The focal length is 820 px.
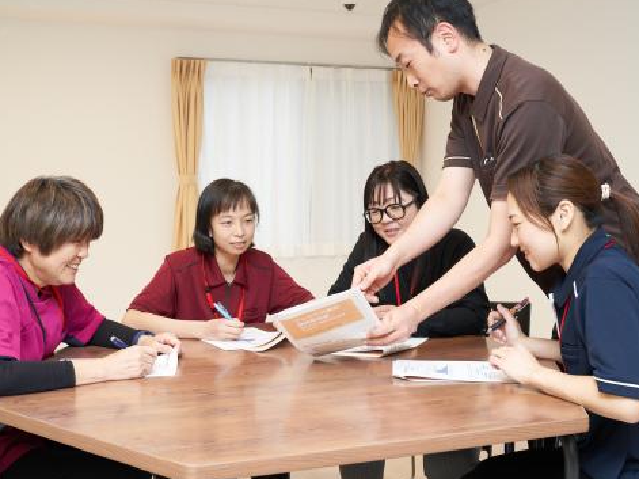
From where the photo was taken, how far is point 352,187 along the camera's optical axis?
22.4 ft

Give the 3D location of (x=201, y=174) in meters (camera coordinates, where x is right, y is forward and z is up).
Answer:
(-0.92, 6.39, 0.51)

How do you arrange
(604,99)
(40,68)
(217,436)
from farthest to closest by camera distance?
(40,68), (604,99), (217,436)

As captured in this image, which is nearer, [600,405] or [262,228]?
[600,405]

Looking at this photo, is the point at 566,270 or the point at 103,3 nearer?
the point at 566,270

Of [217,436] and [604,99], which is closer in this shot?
[217,436]

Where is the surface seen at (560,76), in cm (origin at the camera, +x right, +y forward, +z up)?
(161, 549, 109)

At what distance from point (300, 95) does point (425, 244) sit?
4.42 meters

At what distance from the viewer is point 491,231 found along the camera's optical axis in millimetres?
2048

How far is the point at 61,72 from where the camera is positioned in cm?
606

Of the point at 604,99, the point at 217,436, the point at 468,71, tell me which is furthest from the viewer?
the point at 604,99

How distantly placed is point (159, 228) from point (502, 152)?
4731 mm

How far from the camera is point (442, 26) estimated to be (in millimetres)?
2071

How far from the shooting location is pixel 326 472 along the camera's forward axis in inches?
143

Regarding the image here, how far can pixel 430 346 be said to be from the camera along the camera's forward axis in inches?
92.5

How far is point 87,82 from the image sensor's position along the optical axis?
6.13 m

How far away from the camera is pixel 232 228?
285cm

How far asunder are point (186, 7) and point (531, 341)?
4645 mm

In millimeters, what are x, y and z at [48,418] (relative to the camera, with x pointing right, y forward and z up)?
(-507, 1533, -335)

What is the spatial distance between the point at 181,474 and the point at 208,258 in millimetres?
1717

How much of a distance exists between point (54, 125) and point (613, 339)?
528cm

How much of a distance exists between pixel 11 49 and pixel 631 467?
5.48 m

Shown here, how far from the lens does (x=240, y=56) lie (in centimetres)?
653
